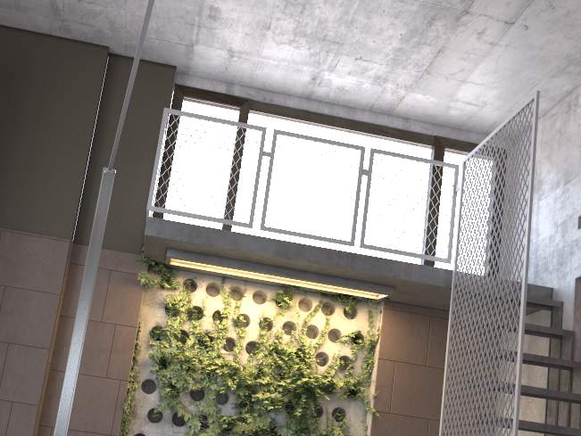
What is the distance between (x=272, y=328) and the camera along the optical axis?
7.50 meters

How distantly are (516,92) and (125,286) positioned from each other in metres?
4.13

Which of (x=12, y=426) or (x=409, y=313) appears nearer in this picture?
(x=12, y=426)

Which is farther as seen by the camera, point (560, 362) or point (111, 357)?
point (111, 357)

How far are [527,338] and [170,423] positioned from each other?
3441 mm

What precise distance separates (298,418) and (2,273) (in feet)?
9.91

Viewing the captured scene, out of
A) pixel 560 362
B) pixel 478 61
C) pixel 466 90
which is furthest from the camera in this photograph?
pixel 466 90

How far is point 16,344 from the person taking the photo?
6.76 metres

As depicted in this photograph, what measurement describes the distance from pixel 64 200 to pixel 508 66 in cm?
421

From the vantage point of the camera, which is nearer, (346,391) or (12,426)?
(12,426)

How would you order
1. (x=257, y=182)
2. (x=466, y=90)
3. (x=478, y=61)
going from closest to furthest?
(x=257, y=182) < (x=478, y=61) < (x=466, y=90)

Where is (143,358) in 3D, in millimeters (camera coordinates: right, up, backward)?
(-1375, -1314, -7170)

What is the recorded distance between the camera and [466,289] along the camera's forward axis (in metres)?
6.46

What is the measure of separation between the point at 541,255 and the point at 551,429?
2169 mm

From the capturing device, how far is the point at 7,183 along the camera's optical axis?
23.6 feet

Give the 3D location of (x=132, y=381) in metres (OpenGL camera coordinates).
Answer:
(-1.46, -1.51, -7.09)

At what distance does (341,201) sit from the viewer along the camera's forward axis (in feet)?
26.4

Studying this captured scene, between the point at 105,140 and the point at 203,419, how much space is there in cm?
285

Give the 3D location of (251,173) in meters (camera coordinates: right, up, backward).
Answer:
(-0.40, 0.44, -7.97)

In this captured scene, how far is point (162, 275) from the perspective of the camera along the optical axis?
7.41 meters

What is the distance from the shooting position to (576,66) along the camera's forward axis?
7178 millimetres

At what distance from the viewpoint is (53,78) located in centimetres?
759

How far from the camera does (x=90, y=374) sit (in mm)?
6911
